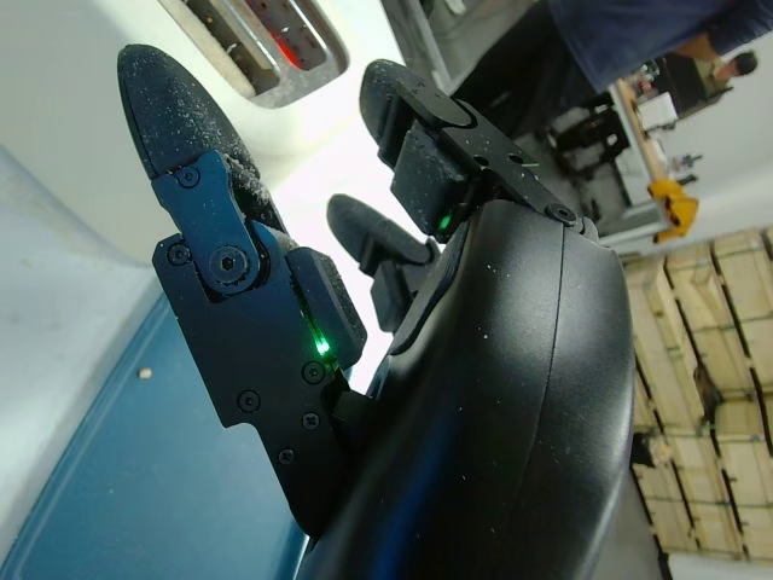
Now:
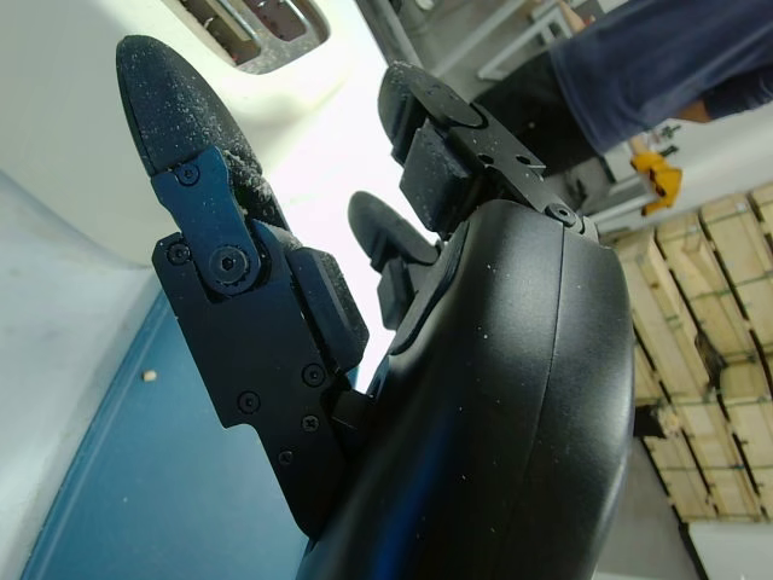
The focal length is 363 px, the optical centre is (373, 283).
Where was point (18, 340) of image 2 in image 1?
[23, 330]
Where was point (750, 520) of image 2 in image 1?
[731, 557]
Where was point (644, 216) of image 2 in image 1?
[655, 243]
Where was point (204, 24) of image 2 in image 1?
[227, 50]
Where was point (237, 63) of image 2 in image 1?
[256, 93]
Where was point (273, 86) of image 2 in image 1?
[289, 118]
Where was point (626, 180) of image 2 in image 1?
[641, 205]
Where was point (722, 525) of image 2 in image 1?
[702, 559]
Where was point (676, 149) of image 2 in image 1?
[695, 178]
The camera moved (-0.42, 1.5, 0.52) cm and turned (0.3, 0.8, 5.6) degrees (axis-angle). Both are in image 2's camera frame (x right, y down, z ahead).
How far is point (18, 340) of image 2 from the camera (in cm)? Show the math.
Same point in image 1: (23, 330)
Lens distortion: small
With the camera's turn undone = (23, 330) rotated by (-0.3, -0.8, -5.6) degrees = (19, 367)
Disparity in y = 367 - 340 = 27 px
Pixels from centre = 367 - 283 = 84 px
Depth = (focal length * move down - pixels from centre * move ahead) / disparity = (363 * 1.5 - 84 * 0.52) / 27 = (544.5 - 43.68) / 27 = 500.82 / 27 = 18.5 cm
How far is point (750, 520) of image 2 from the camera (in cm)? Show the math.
Same point in image 1: (731, 557)
Lens distortion: too large to triangulate
Estimated depth ~ 208.4 cm
